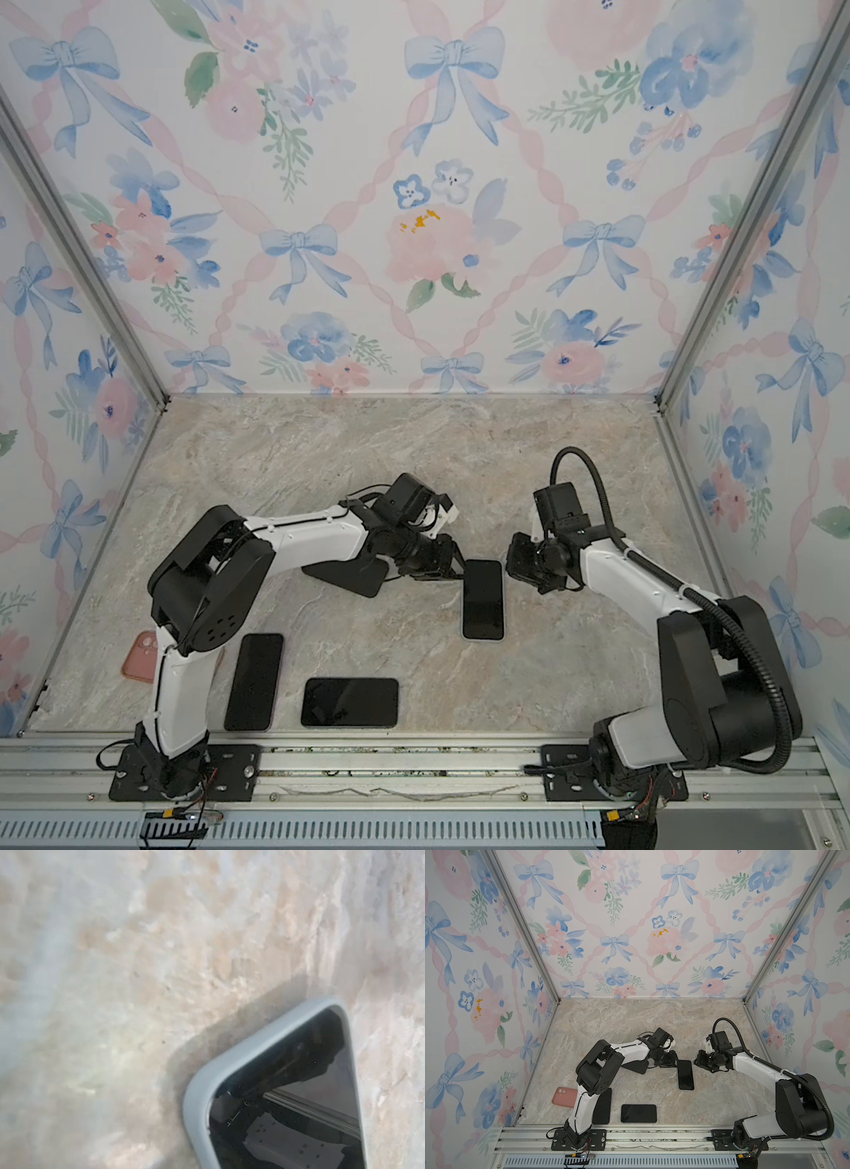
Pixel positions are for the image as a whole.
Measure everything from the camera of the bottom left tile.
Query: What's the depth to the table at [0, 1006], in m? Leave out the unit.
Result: 0.076
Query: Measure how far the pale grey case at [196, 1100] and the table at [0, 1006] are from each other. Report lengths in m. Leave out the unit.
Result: 0.049
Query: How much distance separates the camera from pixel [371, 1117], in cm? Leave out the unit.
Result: 16.7
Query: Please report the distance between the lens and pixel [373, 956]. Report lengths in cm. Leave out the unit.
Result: 15.4
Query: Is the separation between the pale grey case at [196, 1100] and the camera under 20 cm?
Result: Yes
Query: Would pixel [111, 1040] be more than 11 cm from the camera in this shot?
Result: No
